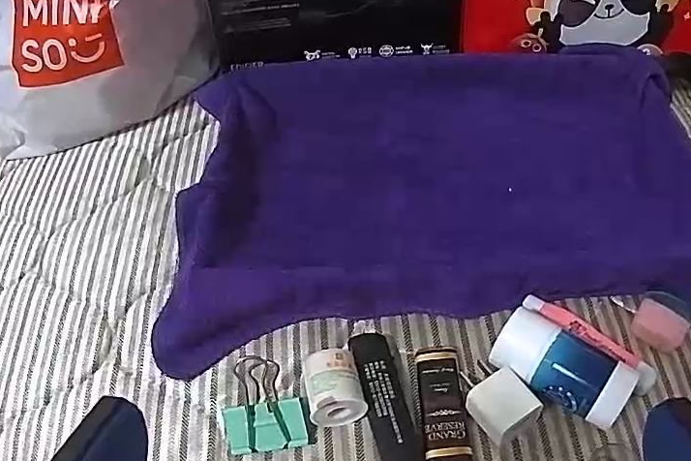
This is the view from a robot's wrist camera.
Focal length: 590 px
If a scanner moves across this frame right to left, which of the black tube or the blue-and-white bottle at x=566, y=369 gets scanned earlier? Answer: the blue-and-white bottle
If a scanner read the photo column by column starting from the right, which would it reach first: the green binder clip or the pink cap at x=663, y=318? Answer: the pink cap
Reading this photo right to left, which comes first, the black tube or the green binder clip? Answer: the black tube
If this photo were printed as a transparency, would the white cube at x=503, y=405 appear on the left or right when viewed face-down? Answer: left
Scanning the image column by column from right to left, which do you reach first, the pink cap at x=663, y=318 or the white cube at x=503, y=405? Answer: the pink cap
